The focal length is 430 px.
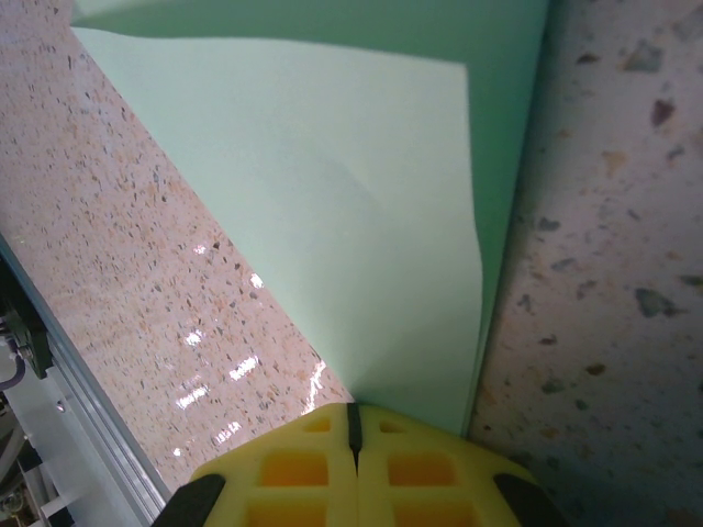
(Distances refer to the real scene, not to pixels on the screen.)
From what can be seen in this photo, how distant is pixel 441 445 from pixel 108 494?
1.270ft

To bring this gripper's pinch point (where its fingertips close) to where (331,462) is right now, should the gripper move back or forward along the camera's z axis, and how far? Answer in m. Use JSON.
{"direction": "back", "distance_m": 0.026}

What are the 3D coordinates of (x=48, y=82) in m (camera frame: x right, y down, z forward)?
(-0.111, -0.067, 0.155)

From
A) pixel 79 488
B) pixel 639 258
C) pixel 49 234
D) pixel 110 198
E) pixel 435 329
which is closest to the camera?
pixel 639 258

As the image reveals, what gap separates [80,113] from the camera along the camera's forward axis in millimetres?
145

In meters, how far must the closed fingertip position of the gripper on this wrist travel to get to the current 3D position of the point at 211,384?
0.07

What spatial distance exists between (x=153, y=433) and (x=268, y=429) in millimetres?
117

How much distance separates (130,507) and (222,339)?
0.27 metres

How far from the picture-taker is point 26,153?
20.3cm

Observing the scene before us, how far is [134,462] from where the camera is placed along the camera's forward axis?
25.7 centimetres

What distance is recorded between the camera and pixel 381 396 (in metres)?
0.09

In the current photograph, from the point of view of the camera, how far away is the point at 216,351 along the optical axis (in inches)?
5.19

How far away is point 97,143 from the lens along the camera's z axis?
0.14m

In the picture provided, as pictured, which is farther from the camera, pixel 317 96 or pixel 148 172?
pixel 148 172

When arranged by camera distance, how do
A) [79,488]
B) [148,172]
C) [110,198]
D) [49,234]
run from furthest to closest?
[79,488] > [49,234] > [110,198] > [148,172]

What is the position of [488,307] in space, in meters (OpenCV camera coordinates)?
(0.020, 0.006, 0.063)

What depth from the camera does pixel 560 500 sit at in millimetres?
66

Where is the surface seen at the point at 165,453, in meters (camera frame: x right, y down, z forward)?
(-0.091, 0.090, 0.206)

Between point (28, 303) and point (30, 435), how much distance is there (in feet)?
1.65

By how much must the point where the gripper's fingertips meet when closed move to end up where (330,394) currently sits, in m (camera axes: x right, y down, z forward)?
(-0.007, -0.005, 0.006)

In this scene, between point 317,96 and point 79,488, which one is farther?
point 79,488

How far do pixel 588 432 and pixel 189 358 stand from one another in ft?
0.41

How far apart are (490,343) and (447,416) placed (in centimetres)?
1.8

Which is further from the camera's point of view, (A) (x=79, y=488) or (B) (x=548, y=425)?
(A) (x=79, y=488)

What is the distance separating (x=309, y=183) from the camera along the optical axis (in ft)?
0.25

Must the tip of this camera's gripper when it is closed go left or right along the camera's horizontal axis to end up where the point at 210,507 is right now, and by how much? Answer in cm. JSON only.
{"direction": "left", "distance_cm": 2.0}

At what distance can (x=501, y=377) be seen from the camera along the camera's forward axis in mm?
67
